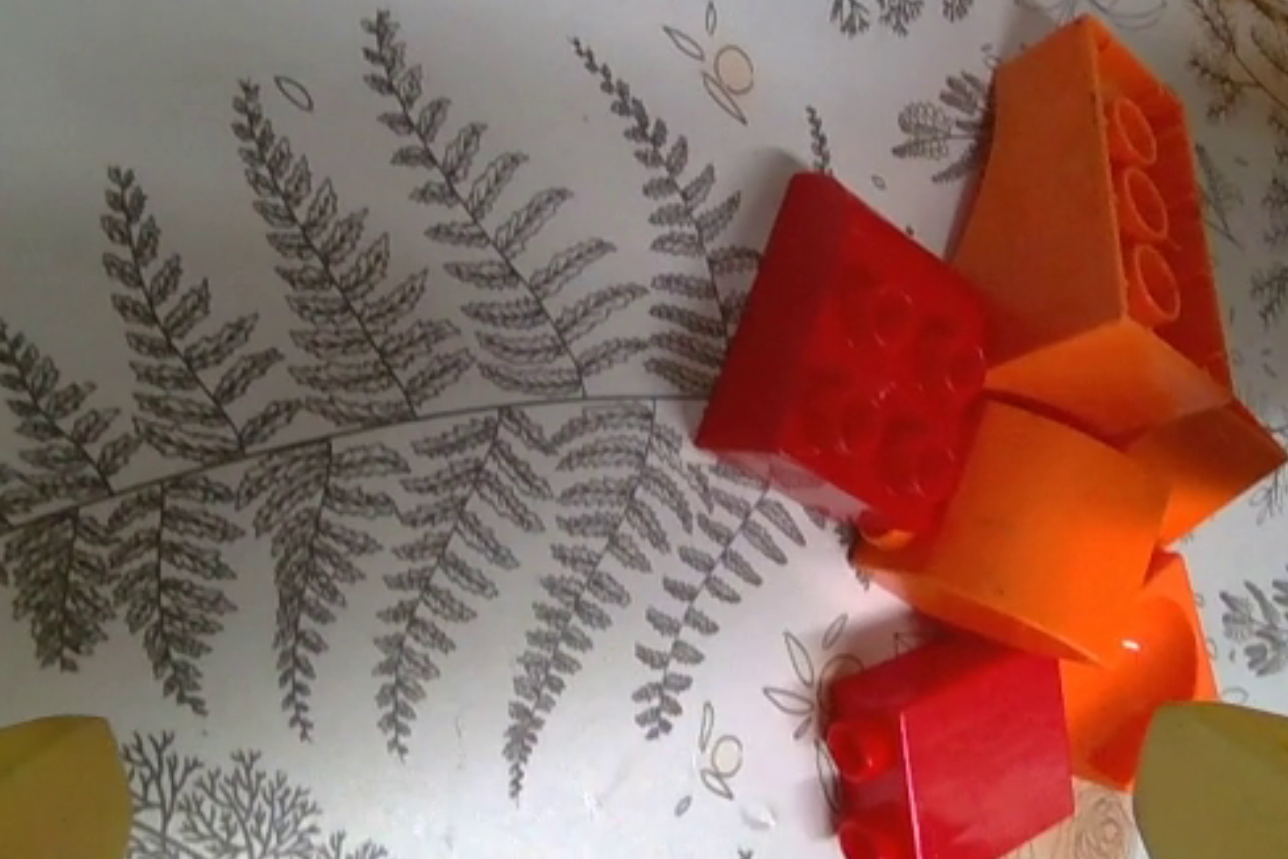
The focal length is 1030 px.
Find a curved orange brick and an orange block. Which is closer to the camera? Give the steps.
Curved orange brick: at (1157, 667), depth: about 18.7 cm
Orange block: at (1081, 246), depth: about 15.8 cm
Depths: 15.8 < 18.7
Answer: orange block
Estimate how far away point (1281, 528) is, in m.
0.240
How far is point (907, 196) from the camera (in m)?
0.177
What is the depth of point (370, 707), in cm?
12.7
